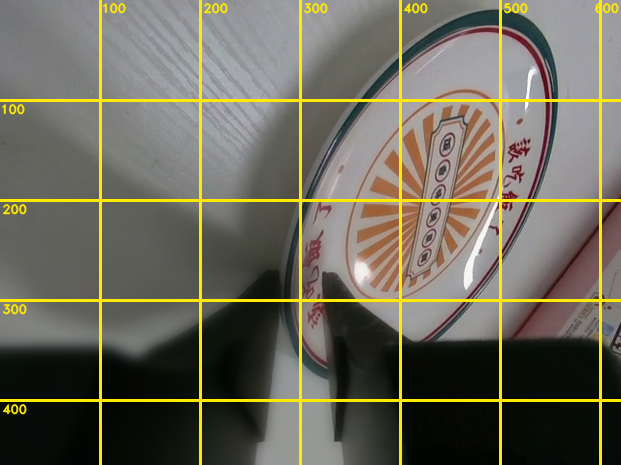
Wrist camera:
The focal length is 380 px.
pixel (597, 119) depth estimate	257 mm
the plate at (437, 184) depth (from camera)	163 mm
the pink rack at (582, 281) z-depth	399 mm
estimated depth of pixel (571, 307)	391 mm
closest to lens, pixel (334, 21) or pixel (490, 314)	pixel (334, 21)
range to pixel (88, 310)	102 mm
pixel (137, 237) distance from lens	102 mm
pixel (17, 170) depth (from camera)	79 mm
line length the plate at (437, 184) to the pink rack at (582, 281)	338 mm
